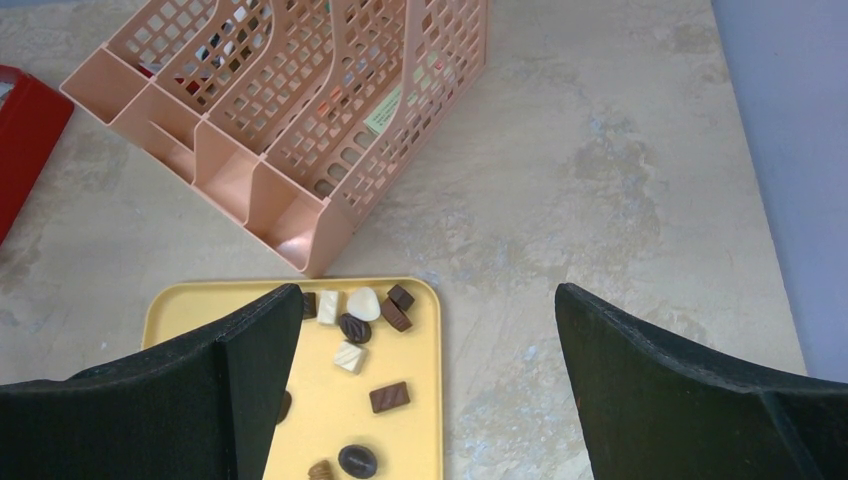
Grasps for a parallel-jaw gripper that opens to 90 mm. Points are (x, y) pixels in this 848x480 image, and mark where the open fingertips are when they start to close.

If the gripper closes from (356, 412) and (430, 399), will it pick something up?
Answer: Yes

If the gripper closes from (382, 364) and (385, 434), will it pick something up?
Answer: Yes

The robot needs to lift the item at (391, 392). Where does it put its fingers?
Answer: [[385, 375], [397, 420]]

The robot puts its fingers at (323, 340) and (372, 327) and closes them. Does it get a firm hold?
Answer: No

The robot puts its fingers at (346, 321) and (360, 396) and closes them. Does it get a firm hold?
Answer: No

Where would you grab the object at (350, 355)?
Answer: [[330, 349], [372, 367]]

